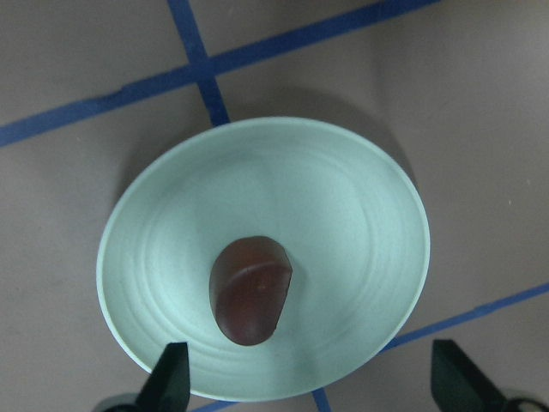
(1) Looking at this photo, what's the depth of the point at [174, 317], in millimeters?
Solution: Close to 253mm.
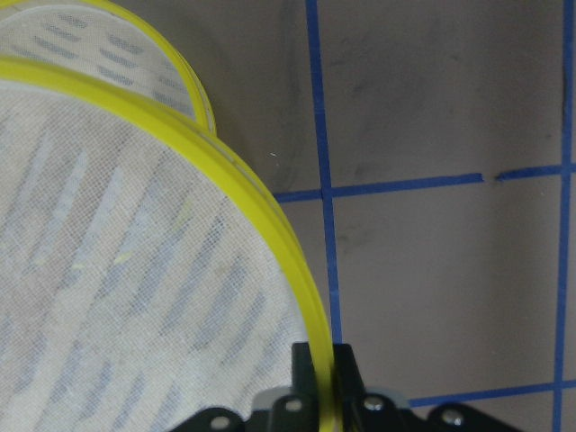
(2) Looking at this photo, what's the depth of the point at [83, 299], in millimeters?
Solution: Close to 159mm.
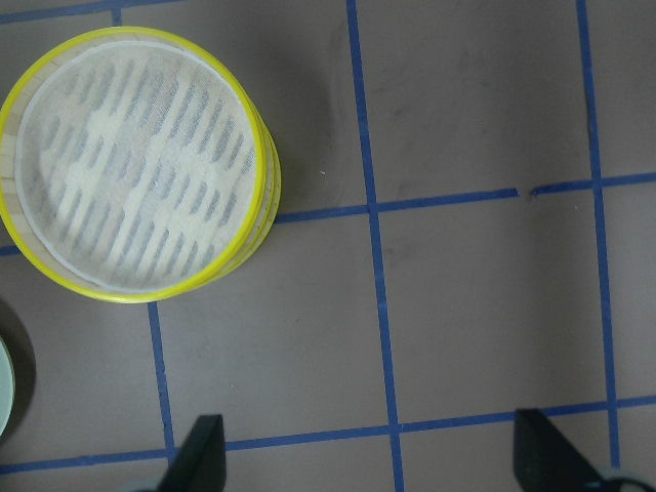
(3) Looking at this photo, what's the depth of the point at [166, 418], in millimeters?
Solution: Close to 512mm.
